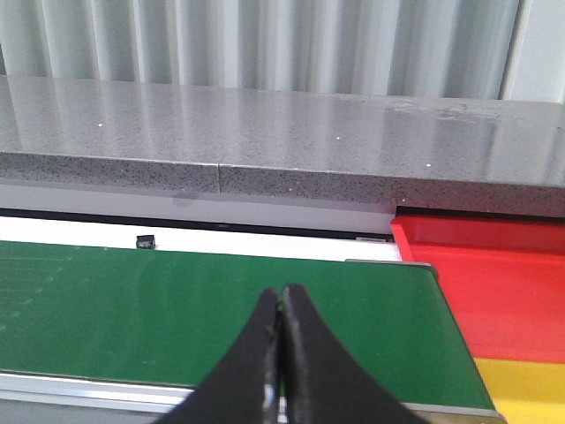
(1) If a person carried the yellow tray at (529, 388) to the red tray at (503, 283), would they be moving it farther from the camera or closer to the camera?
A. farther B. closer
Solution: A
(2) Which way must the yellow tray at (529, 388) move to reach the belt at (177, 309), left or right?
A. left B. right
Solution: A
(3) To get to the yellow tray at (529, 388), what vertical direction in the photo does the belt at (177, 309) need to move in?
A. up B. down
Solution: B
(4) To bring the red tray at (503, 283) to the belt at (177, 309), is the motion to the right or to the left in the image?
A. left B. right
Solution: A
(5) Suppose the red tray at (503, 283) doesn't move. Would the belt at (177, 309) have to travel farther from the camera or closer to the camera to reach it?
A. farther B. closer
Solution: A
